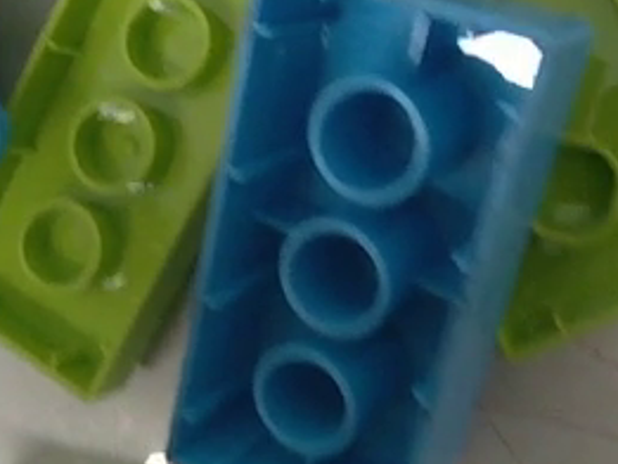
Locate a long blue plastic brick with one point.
(356,259)
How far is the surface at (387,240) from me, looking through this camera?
9.8 cm.
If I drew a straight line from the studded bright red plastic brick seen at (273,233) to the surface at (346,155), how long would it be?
I don't see any studded bright red plastic brick in this image.
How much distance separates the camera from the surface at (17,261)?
13.5 cm.
